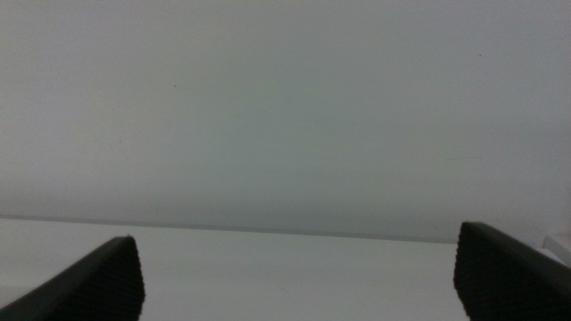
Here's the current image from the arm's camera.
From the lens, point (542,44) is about 62 centimetres away.
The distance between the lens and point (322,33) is 62 centimetres.
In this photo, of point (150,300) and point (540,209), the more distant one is point (540,209).
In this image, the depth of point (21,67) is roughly 63 centimetres.
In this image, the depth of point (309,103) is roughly 65 centimetres.
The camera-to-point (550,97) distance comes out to 64 centimetres.
